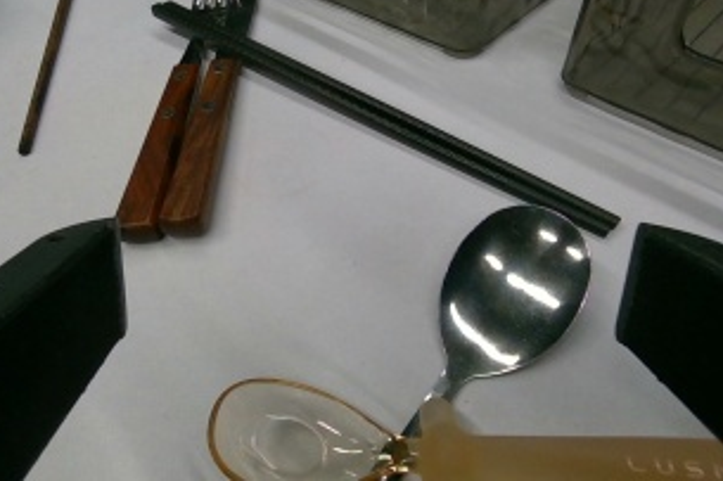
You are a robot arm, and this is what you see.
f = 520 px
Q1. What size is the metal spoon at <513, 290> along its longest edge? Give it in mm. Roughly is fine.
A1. 58 mm.

